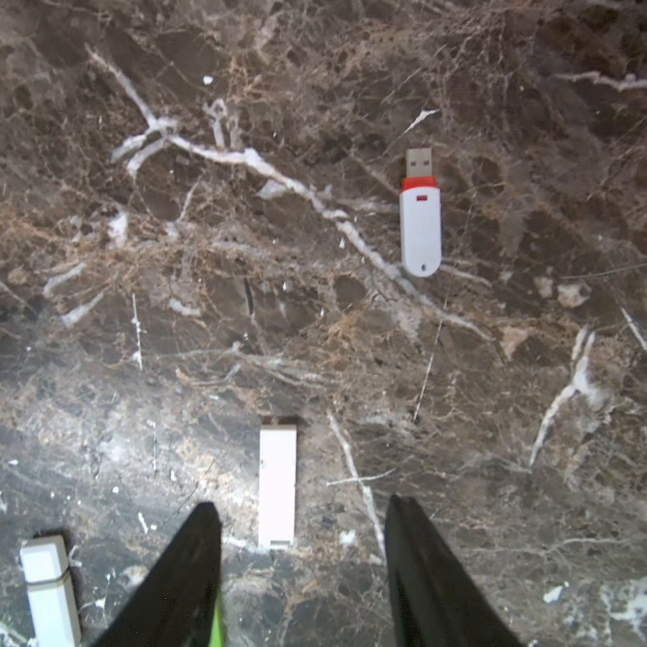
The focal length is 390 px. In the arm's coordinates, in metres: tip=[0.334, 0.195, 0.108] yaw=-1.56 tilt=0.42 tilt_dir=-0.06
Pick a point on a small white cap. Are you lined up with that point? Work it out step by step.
Small white cap: pixel (44, 559)
Where the gripper would land: (300, 399)
Gap right in the picture ≈ -0.124 m
Gap up in the picture ≈ -0.073 m
Picture right, in the arm's axes = (cos(yaw), sin(yaw)) = (cos(-1.56), sin(-1.56)) = (0.011, -1.000)
Picture up, in the arm's axes = (-sin(yaw), cos(yaw)) = (1.000, 0.011)
Move = gap right · picture right + gap up · picture up = -0.124 · (0.011, -1.000) + (-0.073) · (1.000, 0.011) = (-0.074, 0.123) m
Target = tip + move = (0.334, 0.195) + (-0.074, 0.123) = (0.260, 0.318) m
Length of the move = √((-0.074)² + 0.123²) = 0.144 m
Lined up (within 0.02 m)? 0.144 ≥ 0.02, so no
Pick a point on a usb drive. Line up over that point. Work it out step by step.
Usb drive: pixel (419, 200)
Where the gripper would land: (300, 399)
Gap right in the picture ≈ 0.054 m
Gap up in the picture ≈ 0.090 m
Picture right, in the arm's axes = (cos(yaw), sin(yaw)) = (cos(-1.56), sin(-1.56)) = (0.011, -1.000)
Picture up, in the arm's axes = (-sin(yaw), cos(yaw)) = (1.000, 0.011)
Move = gap right · picture right + gap up · picture up = 0.054 · (0.011, -1.000) + 0.090 · (1.000, 0.011) = (0.091, -0.053) m
Target = tip + move = (0.334, 0.195) + (0.091, -0.053) = (0.425, 0.142) m
Length of the move = √(0.091² + (-0.053)²) = 0.105 m
Already lined up (within 0.02 m)? 0.105 ≥ 0.02, so no
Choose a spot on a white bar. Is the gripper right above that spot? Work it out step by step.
White bar: pixel (278, 435)
Where the gripper would land: (300, 399)
Gap right in the picture ≈ -0.011 m
Gap up in the picture ≈ -0.015 m
Picture right, in the arm's axes = (cos(yaw), sin(yaw)) = (cos(-1.56), sin(-1.56)) = (0.011, -1.000)
Picture up, in the arm's axes = (-sin(yaw), cos(yaw)) = (1.000, 0.011)
Move = gap right · picture right + gap up · picture up = -0.011 · (0.011, -1.000) + (-0.015) · (1.000, 0.011) = (-0.015, 0.011) m
Target = tip + move = (0.334, 0.195) + (-0.015, 0.011) = (0.319, 0.206) m
Length of the move = √((-0.015)² + 0.011²) = 0.019 m
Lined up (within 0.02 m)? 0.019 < 0.02, so yes
